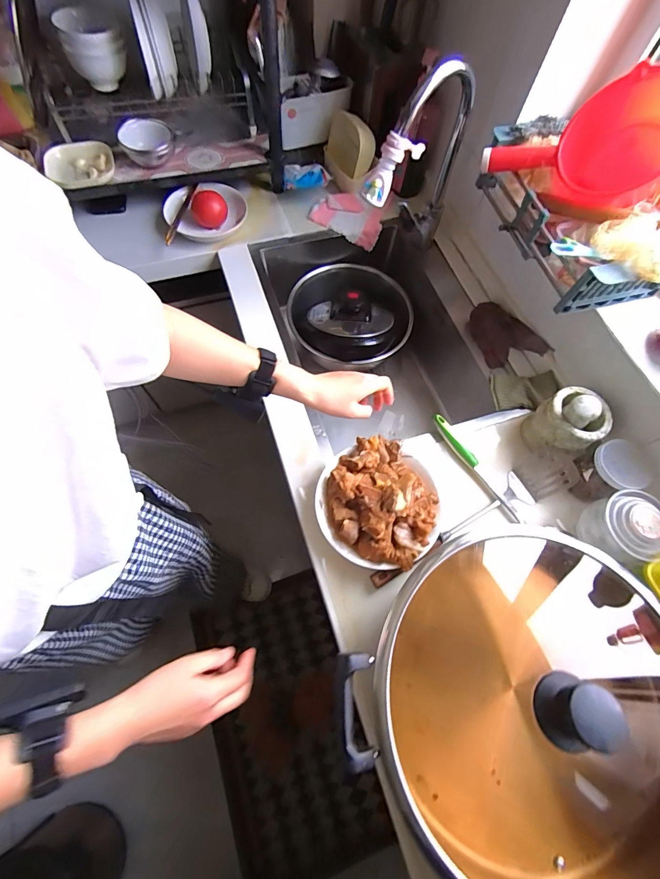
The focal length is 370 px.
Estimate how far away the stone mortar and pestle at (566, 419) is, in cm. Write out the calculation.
Edge pixels: (521, 424), (613, 424)
Actual span ~ 16.0 cm
Span in pixels = 613 - 521 = 92 px
Depth = focal length * actual span / span in pixels = 370 * 16.0 / 92 = 64.3 cm
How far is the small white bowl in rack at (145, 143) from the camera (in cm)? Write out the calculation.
Edge pixels: (117, 139), (174, 139)
Actual span ~ 12.5 cm
Span in pixels = 174 - 117 = 57 px
Depth = focal length * actual span / span in pixels = 370 * 12.5 / 57 = 81.1 cm
